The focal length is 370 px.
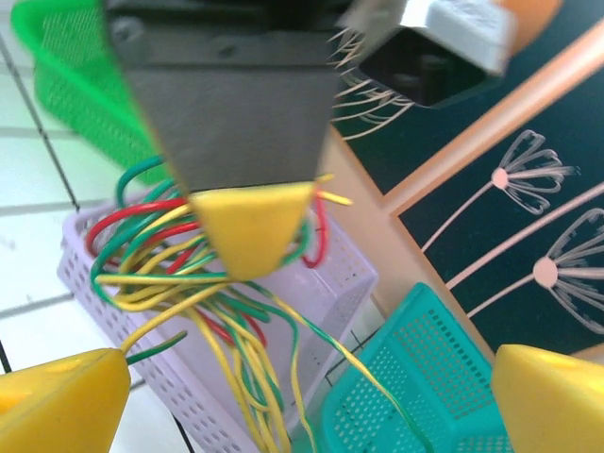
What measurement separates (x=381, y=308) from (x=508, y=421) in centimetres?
60.4

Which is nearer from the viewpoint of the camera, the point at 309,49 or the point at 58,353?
the point at 309,49

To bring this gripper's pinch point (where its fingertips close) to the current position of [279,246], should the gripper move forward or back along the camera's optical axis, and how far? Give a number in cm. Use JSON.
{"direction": "forward", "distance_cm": 2.2}

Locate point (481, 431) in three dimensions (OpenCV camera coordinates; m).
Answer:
(0.273, 0.305, 0.559)

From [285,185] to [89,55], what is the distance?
21.26 inches

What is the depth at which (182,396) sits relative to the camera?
0.321 meters

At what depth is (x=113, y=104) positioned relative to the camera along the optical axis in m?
0.373

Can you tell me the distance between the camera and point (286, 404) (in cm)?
36.5

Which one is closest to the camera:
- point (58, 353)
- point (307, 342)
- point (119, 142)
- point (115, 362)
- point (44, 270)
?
point (115, 362)

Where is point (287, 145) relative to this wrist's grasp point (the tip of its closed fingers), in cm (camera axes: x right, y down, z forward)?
(-0.6, -5.7, 0.8)

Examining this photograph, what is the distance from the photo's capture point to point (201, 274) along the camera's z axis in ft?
0.406

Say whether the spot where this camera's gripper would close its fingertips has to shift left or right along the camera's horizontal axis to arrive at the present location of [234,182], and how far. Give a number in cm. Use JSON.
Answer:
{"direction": "left", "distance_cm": 2.0}

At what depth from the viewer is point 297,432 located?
392 mm

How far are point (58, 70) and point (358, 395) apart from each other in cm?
51.1

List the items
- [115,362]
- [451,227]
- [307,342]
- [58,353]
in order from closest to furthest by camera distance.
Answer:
[115,362], [58,353], [307,342], [451,227]

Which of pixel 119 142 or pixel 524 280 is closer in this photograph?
pixel 119 142

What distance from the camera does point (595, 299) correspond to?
0.502m

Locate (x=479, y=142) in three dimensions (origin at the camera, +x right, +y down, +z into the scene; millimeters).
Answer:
(268, -133, 558)

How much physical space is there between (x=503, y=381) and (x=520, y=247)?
0.533 meters

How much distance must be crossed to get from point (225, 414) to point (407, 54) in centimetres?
27.1

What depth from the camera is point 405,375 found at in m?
0.591

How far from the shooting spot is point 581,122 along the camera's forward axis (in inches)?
19.07

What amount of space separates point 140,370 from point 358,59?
12.65 inches

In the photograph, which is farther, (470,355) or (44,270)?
(470,355)

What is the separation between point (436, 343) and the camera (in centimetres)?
58.5

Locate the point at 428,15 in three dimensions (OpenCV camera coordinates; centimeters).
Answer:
(4.1, -6.9, 11.8)

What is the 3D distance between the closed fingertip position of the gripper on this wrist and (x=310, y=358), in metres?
0.359
